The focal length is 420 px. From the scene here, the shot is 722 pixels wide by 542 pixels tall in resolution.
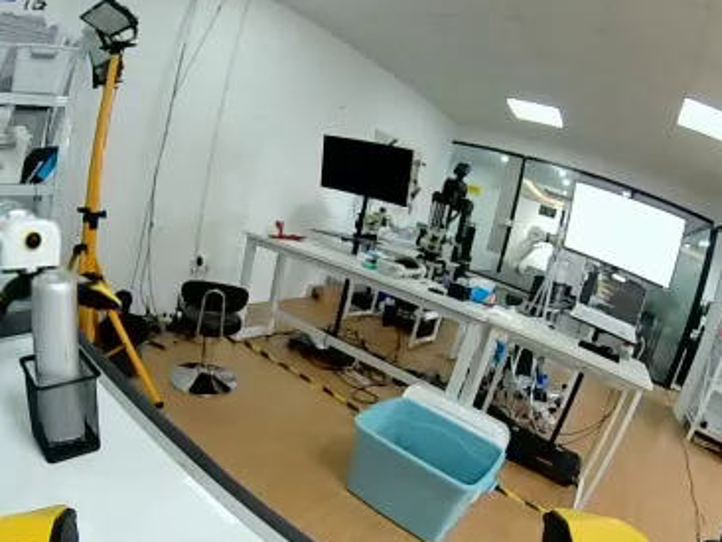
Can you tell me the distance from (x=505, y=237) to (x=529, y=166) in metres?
1.08

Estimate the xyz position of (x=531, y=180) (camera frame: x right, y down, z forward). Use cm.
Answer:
(240.3, -133.0, 543.7)

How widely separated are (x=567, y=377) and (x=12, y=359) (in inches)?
141.75

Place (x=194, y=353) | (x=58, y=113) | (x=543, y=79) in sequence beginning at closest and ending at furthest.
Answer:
(x=58, y=113), (x=194, y=353), (x=543, y=79)

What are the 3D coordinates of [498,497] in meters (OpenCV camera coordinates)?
(0.663, 1.003, 1.630)

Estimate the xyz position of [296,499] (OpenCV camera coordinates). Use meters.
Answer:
(-0.225, 0.845, 1.363)

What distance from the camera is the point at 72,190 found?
78.89 inches

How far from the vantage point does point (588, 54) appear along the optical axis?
2576mm

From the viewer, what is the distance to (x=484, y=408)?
212.3 centimetres

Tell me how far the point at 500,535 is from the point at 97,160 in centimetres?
244.8

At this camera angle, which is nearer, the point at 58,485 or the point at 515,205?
the point at 58,485

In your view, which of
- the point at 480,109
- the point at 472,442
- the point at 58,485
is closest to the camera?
the point at 58,485

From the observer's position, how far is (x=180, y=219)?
2.70 meters

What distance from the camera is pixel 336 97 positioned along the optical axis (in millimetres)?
3741

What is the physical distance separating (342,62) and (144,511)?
13.377ft

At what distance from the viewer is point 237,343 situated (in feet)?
8.66

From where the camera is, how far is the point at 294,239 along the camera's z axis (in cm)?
259.0

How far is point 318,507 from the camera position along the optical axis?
4.430 feet

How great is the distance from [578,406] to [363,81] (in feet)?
12.09

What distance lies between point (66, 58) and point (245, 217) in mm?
1982

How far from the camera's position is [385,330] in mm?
3685

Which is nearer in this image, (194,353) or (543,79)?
(194,353)

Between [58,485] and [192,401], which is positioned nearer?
[58,485]
